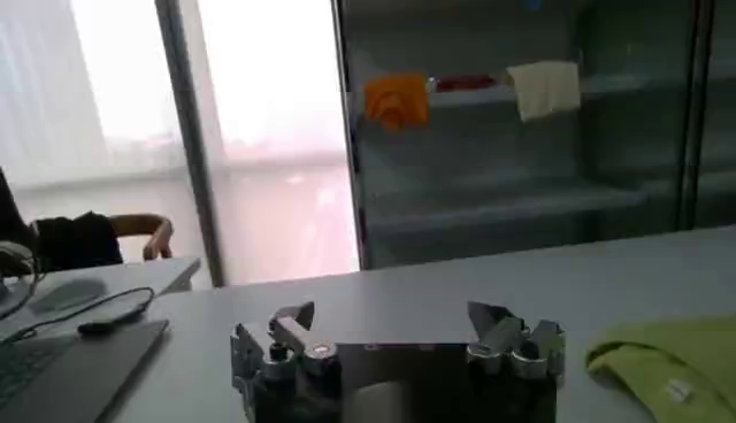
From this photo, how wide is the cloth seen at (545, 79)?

about 7.5 inches

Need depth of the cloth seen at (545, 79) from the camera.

about 43.6 inches

